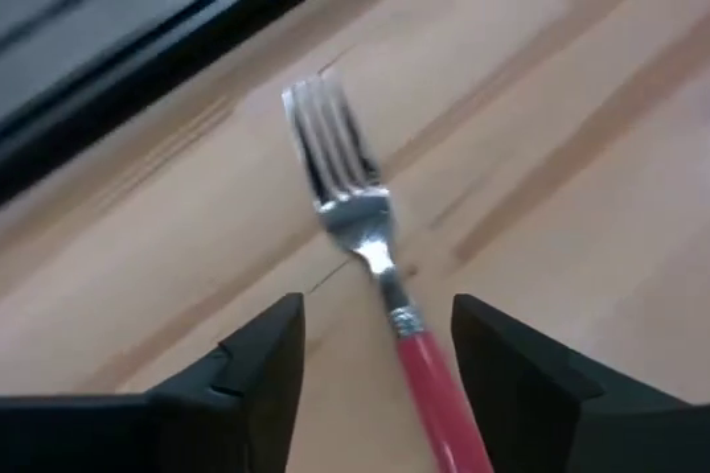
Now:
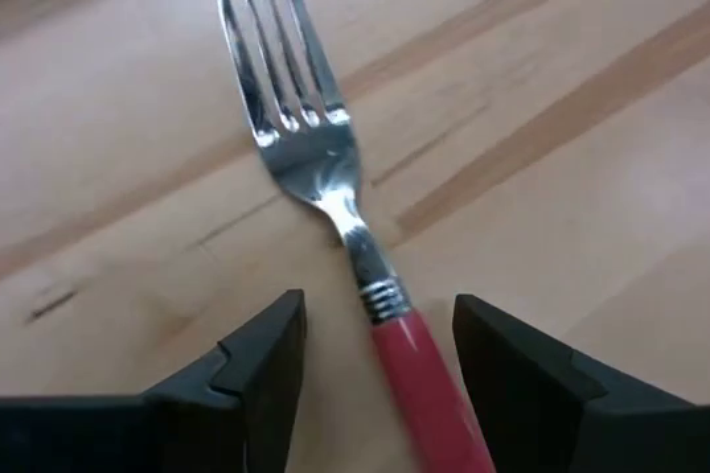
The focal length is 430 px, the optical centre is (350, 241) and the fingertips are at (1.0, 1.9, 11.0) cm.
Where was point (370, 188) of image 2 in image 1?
[428, 231]
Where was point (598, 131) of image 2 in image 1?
[607, 156]
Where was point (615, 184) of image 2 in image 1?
[626, 197]
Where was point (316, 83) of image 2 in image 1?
[362, 162]
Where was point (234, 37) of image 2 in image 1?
[301, 142]
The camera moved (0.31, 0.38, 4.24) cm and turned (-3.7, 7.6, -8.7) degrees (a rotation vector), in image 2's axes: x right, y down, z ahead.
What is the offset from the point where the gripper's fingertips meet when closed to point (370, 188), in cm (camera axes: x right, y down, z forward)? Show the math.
Match in image 1: (428, 231)
Lens distortion: small
With the camera's turn undone = (428, 231) rotated by (3.7, -7.6, 8.7) degrees = (373, 211)
Shift in y = 211 - 188 = 23 px
Pixels from centre = 211 - 241 = -30 px
Depth = (focal length * move down - pixels from centre * move ahead) / shift = (430 * 0.38 - (-30) * 4.24) / 23 = (163.4 - (-127.2)) / 23 = 290.6 / 23 = 12.6 cm
Right of the camera = (x - centre x) * depth / focal length = (370 - 350) * 12.6 / 430 = 0.6 cm
Down from the camera = (y - centre y) * depth / focal length = (188 - 241) * 12.6 / 430 = -1.6 cm
From the fingertips = (right, down, depth) - fingertips = (0.6, -1.6, 12.6) - (1.0, 1.9, 11.0) = (-0.4, -3.5, 1.6) cm
Between the fingers? no
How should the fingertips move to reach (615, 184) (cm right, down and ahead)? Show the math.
Match in image 1: (626, 197)
Lens distortion: small
With the camera's turn undone = (626, 197) rotated by (3.7, -7.6, 8.7) degrees = (558, 208)
Shift in x = 558 - 615 = -57 px
Pixels from centre = 558 - 350 = 208 px
Depth = (focal length * move right - pixels from centre * move ahead) / shift = (430 * 0.31 - 208 * 4.24) / (-57) = (133.3 - 881.92) / (-57) = -748.62 / (-57) = 13.1 cm
Right of the camera = (x - centre x) * depth / focal length = (615 - 350) * 13.1 / 430 = 8.1 cm
Down from the camera = (y - centre y) * depth / focal length = (184 - 241) * 13.1 / 430 = -1.7 cm
From the fingertips = (right, down, depth) - fingertips = (8.1, -1.7, 13.1) - (1.0, 1.9, 11.0) = (7.1, -3.6, 2.1) cm
Between the fingers? no
